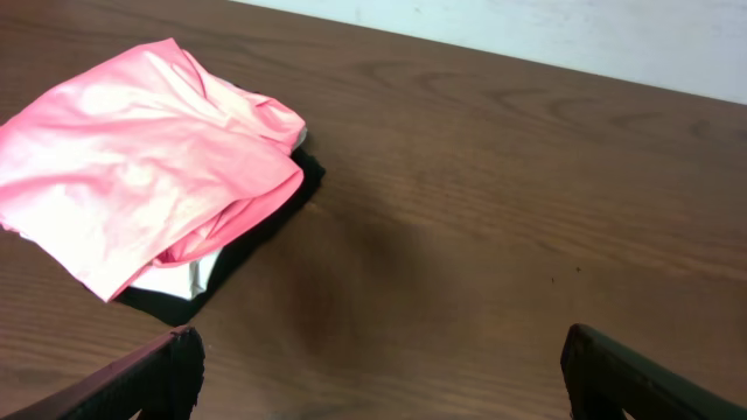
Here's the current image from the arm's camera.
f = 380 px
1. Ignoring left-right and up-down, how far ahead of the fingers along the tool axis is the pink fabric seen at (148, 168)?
Roughly 20.8 cm
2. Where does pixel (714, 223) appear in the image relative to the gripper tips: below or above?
Above
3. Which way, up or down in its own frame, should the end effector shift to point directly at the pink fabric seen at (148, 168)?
Down
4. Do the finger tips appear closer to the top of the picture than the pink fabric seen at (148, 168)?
No
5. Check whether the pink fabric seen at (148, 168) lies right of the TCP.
No
